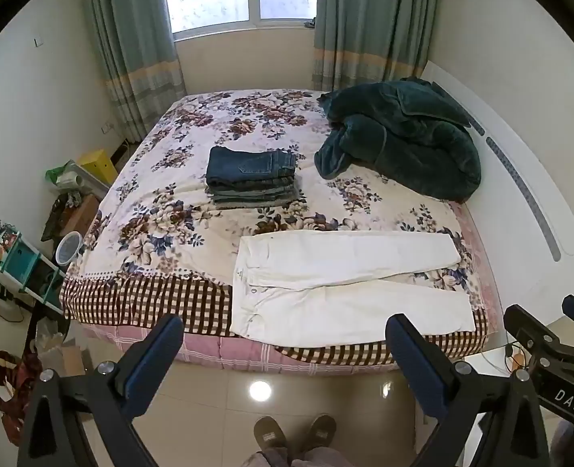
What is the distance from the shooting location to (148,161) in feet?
3.793

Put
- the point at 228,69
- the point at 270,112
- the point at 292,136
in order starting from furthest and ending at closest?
the point at 228,69 → the point at 270,112 → the point at 292,136

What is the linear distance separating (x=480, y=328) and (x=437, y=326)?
219 millimetres

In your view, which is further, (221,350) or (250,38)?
(250,38)

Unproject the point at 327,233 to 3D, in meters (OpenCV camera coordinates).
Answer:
(0.147, -0.001, 0.880)

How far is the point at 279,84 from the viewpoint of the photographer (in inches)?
69.49

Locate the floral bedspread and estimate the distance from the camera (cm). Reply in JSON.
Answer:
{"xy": [153, 219], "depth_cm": 90.0}

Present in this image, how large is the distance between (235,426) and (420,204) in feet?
4.235

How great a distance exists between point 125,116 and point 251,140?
1646mm

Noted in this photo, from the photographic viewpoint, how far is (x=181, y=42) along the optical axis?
55.85 inches

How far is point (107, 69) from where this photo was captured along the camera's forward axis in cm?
136.6

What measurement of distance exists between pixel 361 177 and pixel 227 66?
150.2 centimetres

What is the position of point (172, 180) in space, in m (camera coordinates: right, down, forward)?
(-0.530, -0.250, 1.039)

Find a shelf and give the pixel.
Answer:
[20,259]

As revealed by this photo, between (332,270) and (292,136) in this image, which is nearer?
(332,270)

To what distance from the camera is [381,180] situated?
1.053 metres

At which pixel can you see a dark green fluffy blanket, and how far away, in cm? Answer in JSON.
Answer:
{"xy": [402, 139], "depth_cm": 97.0}

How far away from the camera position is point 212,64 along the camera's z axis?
1612mm

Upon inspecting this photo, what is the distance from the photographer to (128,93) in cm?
163.0

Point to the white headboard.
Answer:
(523,195)

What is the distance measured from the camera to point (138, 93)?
1.647 metres
